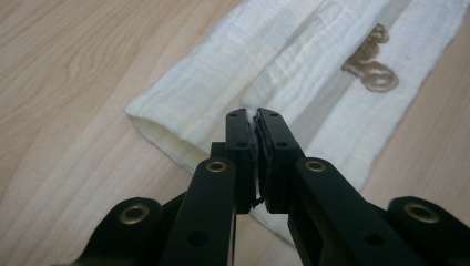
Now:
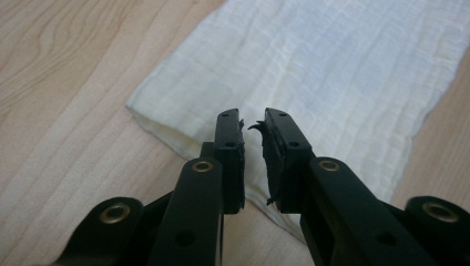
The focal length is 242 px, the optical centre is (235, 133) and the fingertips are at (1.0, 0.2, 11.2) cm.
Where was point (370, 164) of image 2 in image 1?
[346, 164]
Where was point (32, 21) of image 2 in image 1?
[63, 52]
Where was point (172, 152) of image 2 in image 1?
[175, 164]
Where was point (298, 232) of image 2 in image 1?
[285, 232]
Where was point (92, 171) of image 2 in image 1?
[106, 180]
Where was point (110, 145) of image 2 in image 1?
[122, 158]
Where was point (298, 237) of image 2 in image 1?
[283, 237]
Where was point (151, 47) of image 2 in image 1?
[160, 72]
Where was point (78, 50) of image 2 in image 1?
[99, 76]
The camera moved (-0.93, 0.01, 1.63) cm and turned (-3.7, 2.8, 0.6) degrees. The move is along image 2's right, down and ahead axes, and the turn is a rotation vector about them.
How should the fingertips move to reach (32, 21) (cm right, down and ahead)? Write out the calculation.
Same point in image 1: (63, 52)
Lens distortion: small
Without the rotation = (63, 52) rotated by (3.7, -2.8, -0.6) degrees = (39, 33)
Disparity in y = 33 - 21 = 12 px
Pixels from centre = 33 - 133 = -100 px
Depth = (focal length * move down - pixels from centre * move ahead) / disparity = (242 * 0.01 - (-100) * 1.63) / 12 = (2.42 - (-163)) / 12 = 165.42 / 12 = 13.8 cm
Right of the camera = (x - centre x) * depth / focal length = (32 - 235) * 13.8 / 242 = -11.6 cm
Down from the camera = (y - centre y) * depth / focal length = (21 - 133) * 13.8 / 242 = -6.4 cm
Offset = (right, down, depth) - fingertips = (-11.6, -6.4, 13.8) - (1.0, 0.2, 11.2) = (-12.6, -6.6, 2.6) cm
Between the fingers? no
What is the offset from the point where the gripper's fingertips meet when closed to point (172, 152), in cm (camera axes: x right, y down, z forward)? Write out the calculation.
Same point in image 1: (175, 164)
Lens distortion: small
Without the rotation = (175, 164) rotated by (3.7, -2.8, -0.6) degrees = (163, 149)
Disparity in x = 163 - 172 = -9 px, too small to triangulate
Depth: about 12.7 cm
Right of the camera = (x - centre x) * depth / focal length = (172 - 235) * 12.7 / 242 = -3.3 cm
Down from the camera = (y - centre y) * depth / focal length = (152 - 133) * 12.7 / 242 = 1.0 cm
Offset = (right, down, depth) - fingertips = (-3.3, 1.0, 12.7) - (1.0, 0.2, 11.2) = (-4.3, 0.8, 1.5) cm
Between the fingers? maybe
